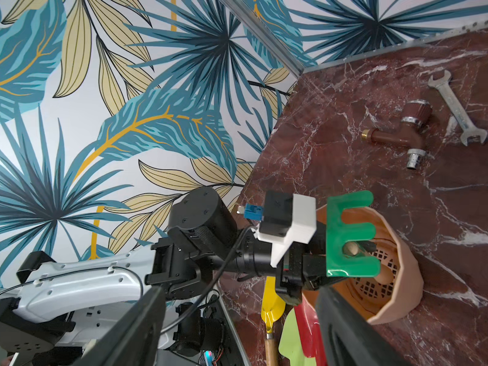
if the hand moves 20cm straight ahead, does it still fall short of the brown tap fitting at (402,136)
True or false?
true
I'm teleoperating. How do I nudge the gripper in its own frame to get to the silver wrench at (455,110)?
Move the gripper 33.0cm right, 3.5cm up and 26.7cm forward.
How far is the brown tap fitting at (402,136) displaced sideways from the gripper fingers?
Around 27.2cm right.
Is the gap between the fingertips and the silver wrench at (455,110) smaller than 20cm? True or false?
false
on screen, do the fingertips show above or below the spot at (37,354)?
In the picture, the fingertips are above the spot at (37,354).
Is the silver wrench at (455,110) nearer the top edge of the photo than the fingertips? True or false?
True.
